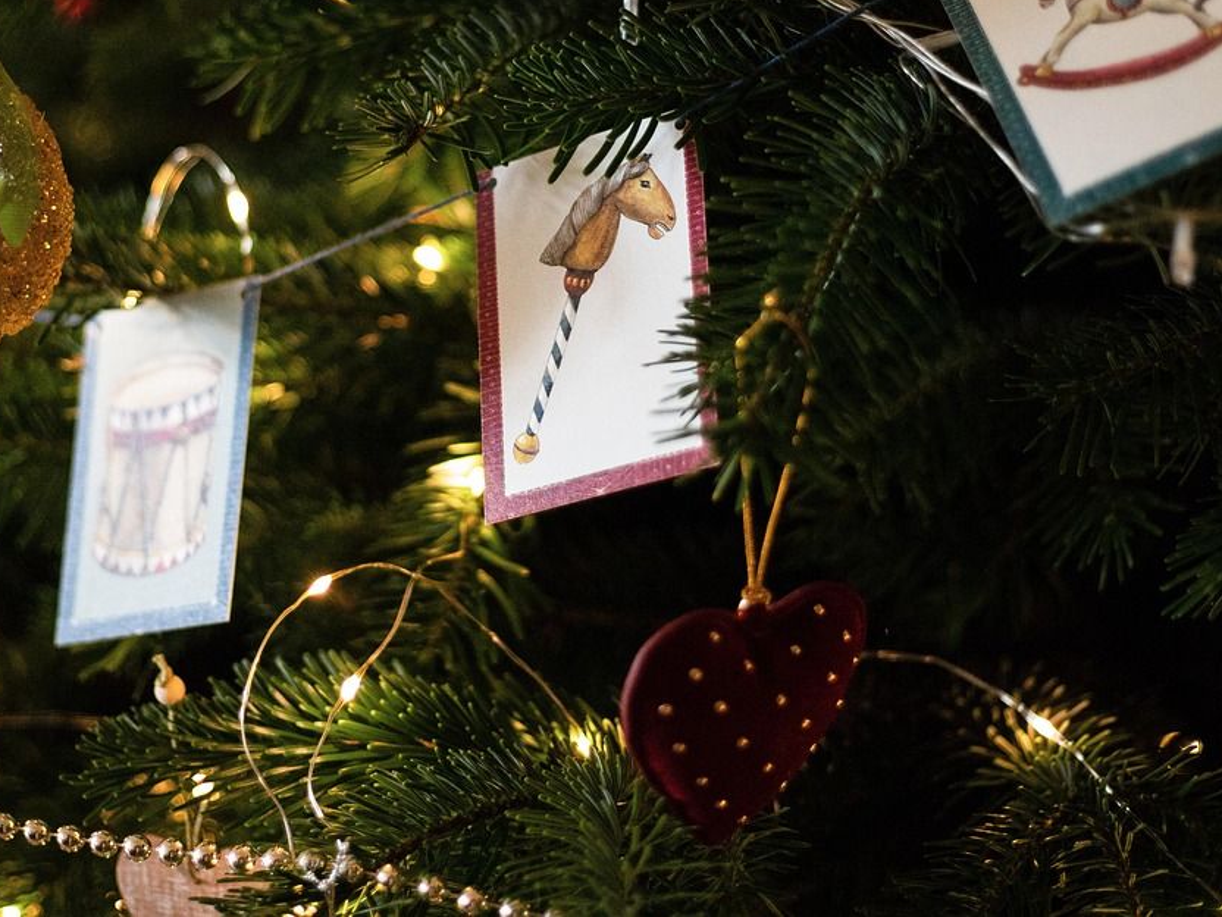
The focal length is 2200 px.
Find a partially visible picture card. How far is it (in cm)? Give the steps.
Location: (588, 326)
Edge pixels: (566, 503), (599, 138)
Size in the image = √((599 - 566)² + (503 - 138)²) = 366 px
Real size ≈ 8.9 cm
Distance = focal length · real size / size in the image = 2200 · 8.9 / 366 = 53.5 cm
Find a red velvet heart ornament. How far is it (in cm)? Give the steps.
Location: (740, 701)
Edge pixels: (655, 788), (849, 588)
Size in the image = √((849 - 655)² + (788 - 588)²) = 279 px
Real size ≈ 6.3 cm
Distance = focal length · real size / size in the image = 2200 · 6.3 / 279 = 49.7 cm
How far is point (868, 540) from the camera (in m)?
0.613
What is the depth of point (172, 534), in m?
0.611
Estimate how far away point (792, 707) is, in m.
0.503
